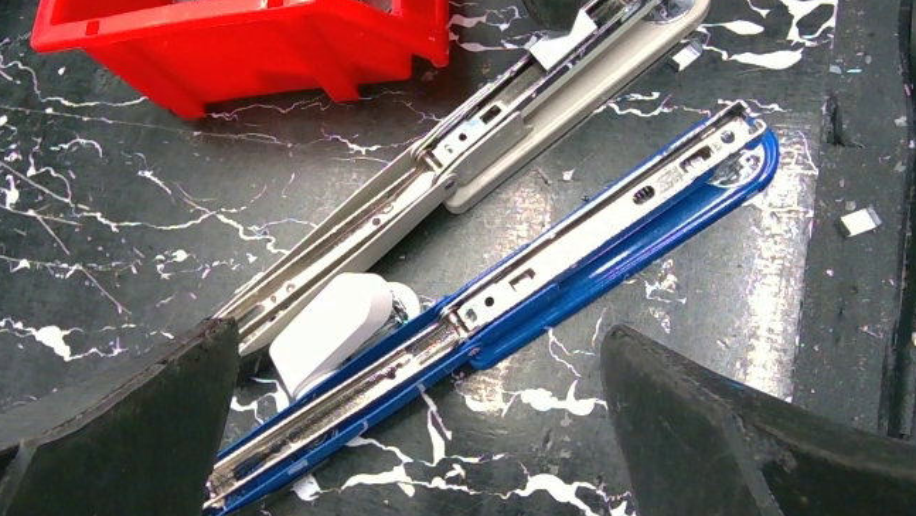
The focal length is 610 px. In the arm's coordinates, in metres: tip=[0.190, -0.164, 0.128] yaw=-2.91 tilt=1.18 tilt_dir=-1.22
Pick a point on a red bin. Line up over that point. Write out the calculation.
Red bin: at (218, 50)
Going straight down, the gripper lands at: (492, 380)
Offset right in the picture ≈ -0.110 m
Offset up in the picture ≈ 0.142 m
Picture right, in the arm's axes = (cos(yaw), sin(yaw)) = (cos(-2.91), sin(-2.91)) = (-0.973, -0.230)
Picture up, in the arm's axes = (-sin(yaw), cos(yaw)) = (0.230, -0.973)
Move = offset right × picture right + offset up × picture up = -0.110 × (-0.973, -0.230) + 0.142 × (0.230, -0.973) = (0.140, -0.113) m
Target = tip + move = (0.190, -0.164) + (0.140, -0.113) = (0.330, -0.277) m
Length of the move = √(0.140² + (-0.113)²) = 0.180 m
Lined up already (within 0.02 m)? 0.180 ≥ 0.02, so no
